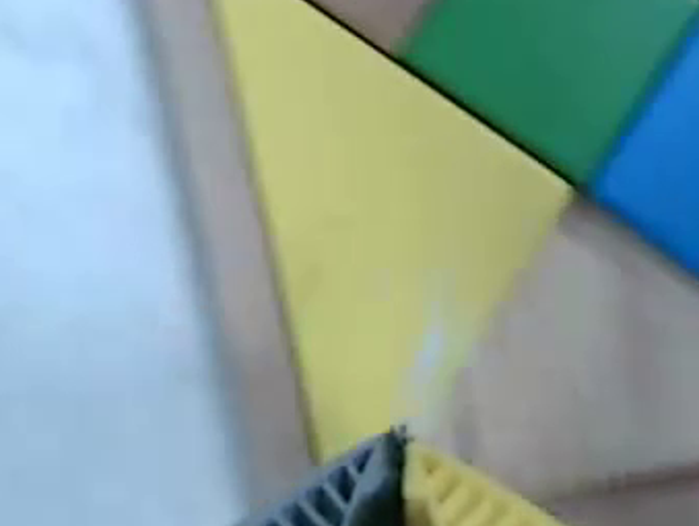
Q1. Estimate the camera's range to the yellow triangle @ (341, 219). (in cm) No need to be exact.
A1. 14

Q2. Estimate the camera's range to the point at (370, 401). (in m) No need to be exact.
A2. 0.14

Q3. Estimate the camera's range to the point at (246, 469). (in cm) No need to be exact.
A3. 15

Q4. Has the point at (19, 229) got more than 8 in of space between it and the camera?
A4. nope

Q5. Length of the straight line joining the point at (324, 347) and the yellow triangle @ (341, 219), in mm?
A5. 19

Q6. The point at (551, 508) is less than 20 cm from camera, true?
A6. yep

